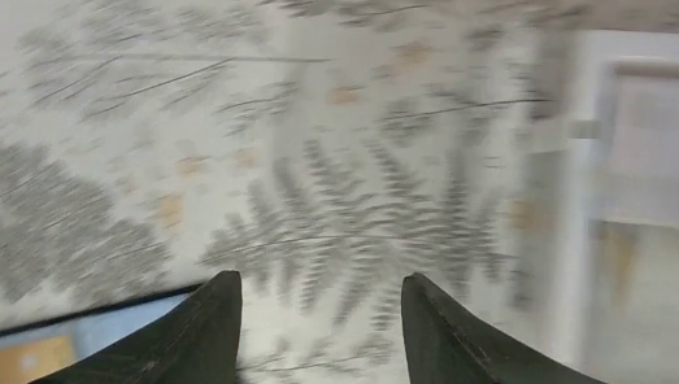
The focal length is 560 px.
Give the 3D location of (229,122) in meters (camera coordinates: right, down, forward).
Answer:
(-0.058, -0.036, 0.294)

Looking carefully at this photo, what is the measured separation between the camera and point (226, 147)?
0.295m

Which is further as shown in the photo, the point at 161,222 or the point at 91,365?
the point at 161,222

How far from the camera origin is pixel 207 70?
29.4 centimetres

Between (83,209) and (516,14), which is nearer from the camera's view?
(516,14)

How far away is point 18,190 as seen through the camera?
1.006 feet

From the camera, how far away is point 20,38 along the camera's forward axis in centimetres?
30.3

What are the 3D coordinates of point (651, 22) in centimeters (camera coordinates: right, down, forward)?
(14.8, -8.0, 27.3)

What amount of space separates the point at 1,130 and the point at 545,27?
29.2cm

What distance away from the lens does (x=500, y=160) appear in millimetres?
282

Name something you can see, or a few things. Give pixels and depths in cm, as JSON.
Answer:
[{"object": "white tray", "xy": [573, 226], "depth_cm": 20.3}]

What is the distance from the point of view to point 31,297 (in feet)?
1.012

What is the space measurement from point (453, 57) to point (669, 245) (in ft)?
0.459

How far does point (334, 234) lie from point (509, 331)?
0.102 metres

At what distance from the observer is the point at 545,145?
0.280 metres

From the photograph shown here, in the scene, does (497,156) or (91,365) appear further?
(497,156)

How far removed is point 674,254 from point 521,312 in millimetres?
78

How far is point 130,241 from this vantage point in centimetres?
30.2
